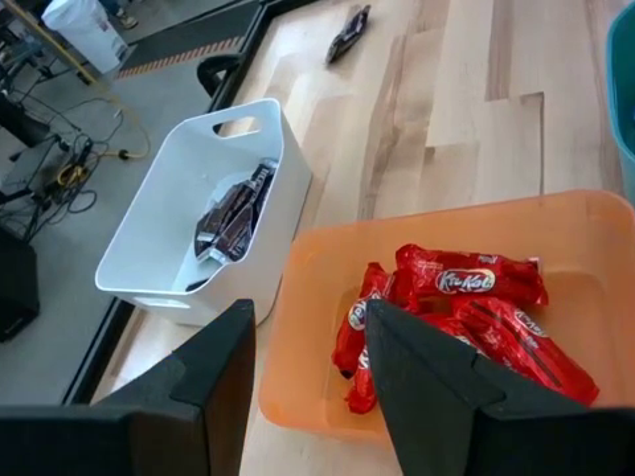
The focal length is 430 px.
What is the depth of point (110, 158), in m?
2.82
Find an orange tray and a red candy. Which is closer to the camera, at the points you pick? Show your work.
Orange tray: at (573, 229), depth ~ 22.9 cm
Red candy: at (449, 273), depth ~ 25.8 cm
Depths: 22.9 < 25.8
Answer: orange tray
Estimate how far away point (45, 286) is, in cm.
231.9
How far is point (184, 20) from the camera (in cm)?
358.4
